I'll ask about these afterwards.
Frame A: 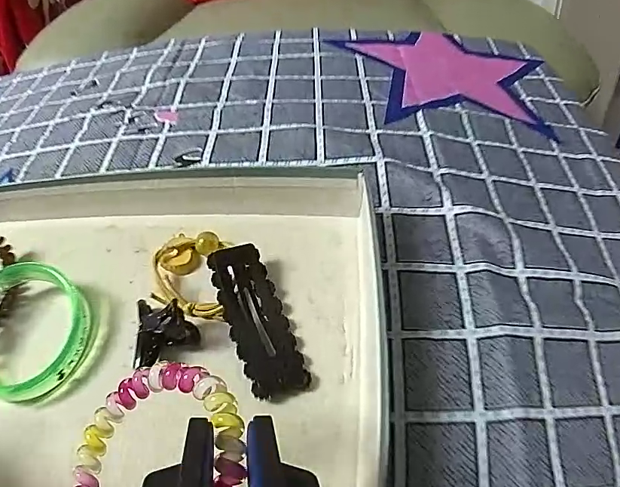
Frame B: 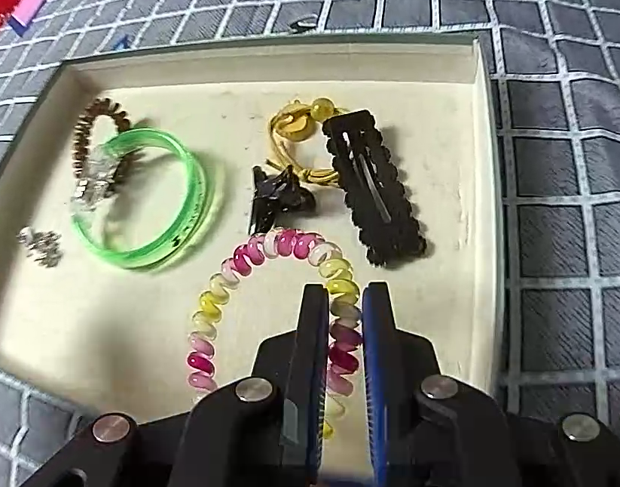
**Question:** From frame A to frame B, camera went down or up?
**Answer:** Down

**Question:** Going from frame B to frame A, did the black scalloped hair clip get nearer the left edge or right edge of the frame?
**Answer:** Left edge

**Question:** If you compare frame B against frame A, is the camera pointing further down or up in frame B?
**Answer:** Down

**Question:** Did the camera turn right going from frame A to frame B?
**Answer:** No

